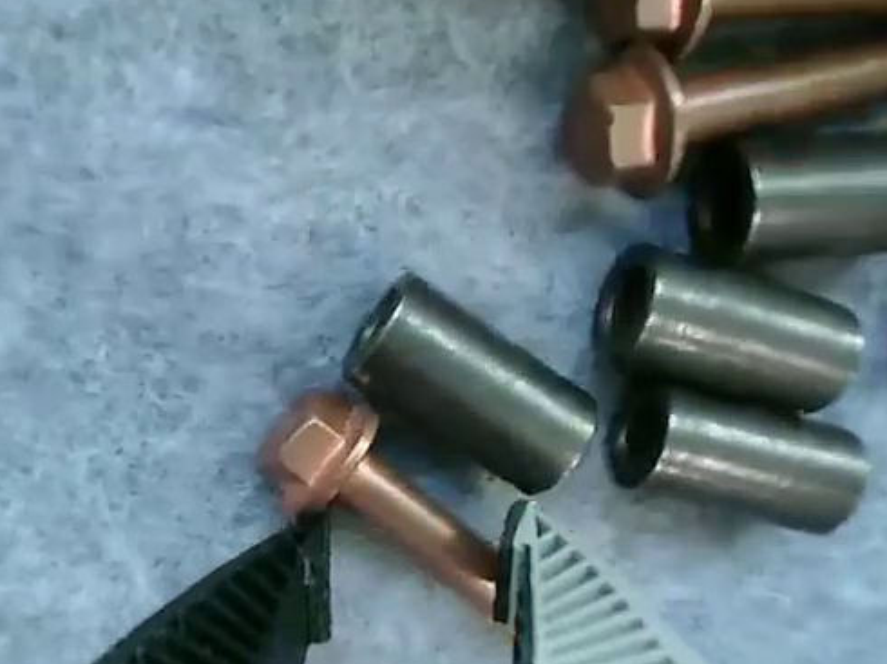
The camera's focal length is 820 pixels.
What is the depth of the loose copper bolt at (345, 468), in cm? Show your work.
True span ≈ 3.5 cm
Edges: (270, 431), (478, 534)
Span in pixels = √((478 - 270)² + (534 - 431)²) = 232 px
Depth = focal length · true span / span in pixels = 820 · 3.5 / 232 = 12.4 cm
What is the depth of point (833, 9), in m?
0.109
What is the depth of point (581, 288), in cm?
11.7
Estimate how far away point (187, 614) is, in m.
0.101
